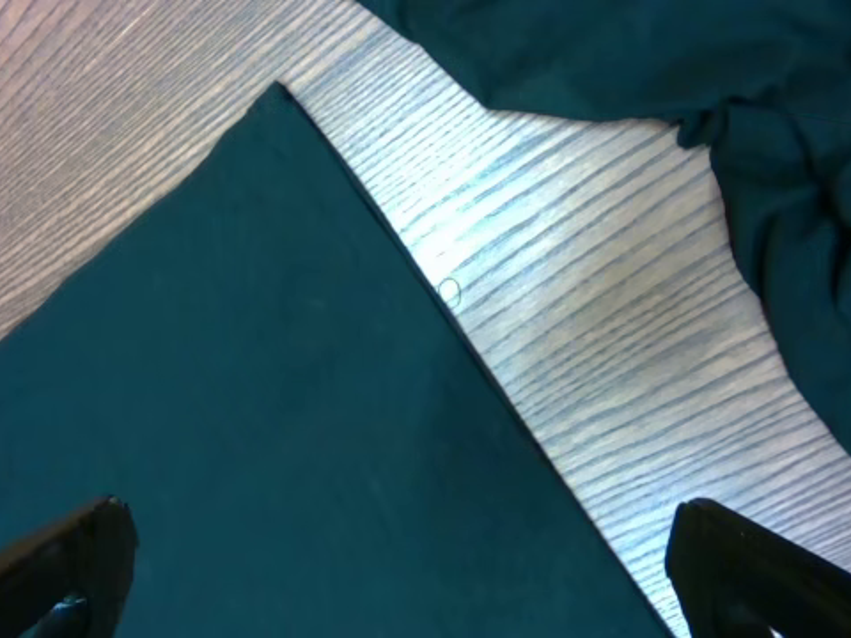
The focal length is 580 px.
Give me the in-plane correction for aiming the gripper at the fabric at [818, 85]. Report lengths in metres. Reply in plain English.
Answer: 0.159 meters to the right and 0.061 meters up.
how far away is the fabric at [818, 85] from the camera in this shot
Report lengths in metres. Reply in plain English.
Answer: Estimated at 0.218 meters.
